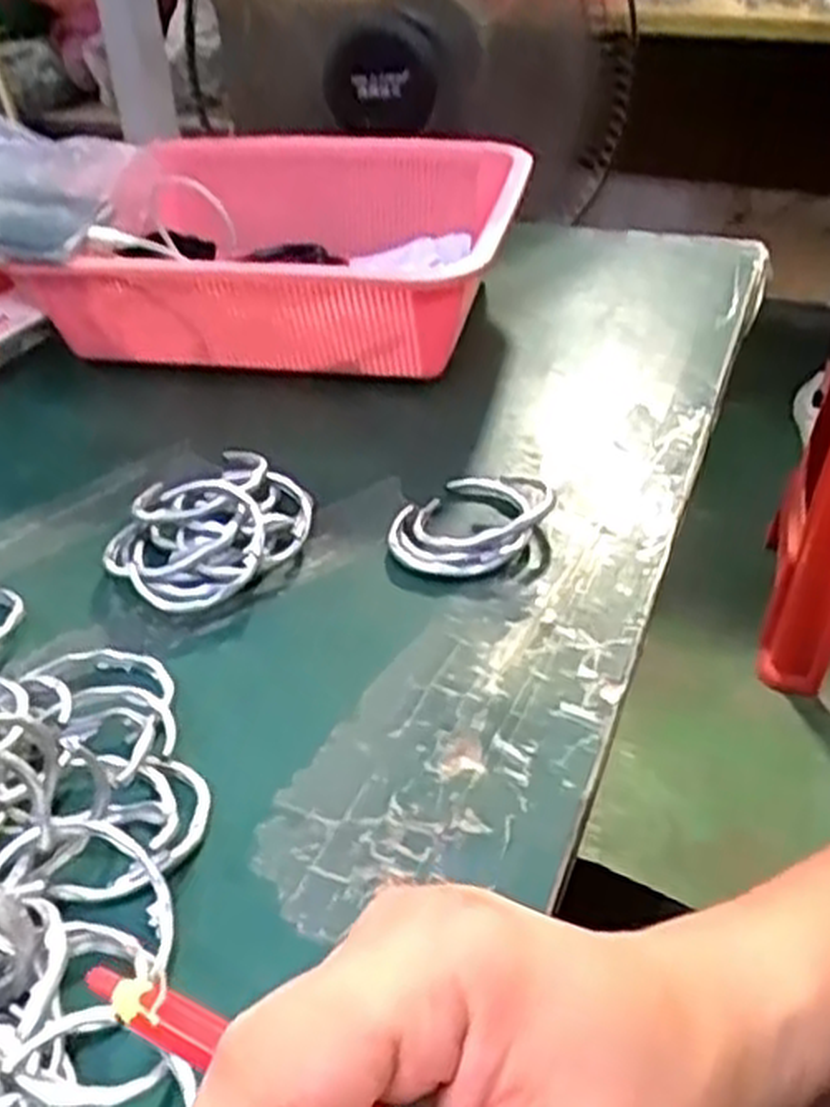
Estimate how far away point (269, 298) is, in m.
0.597
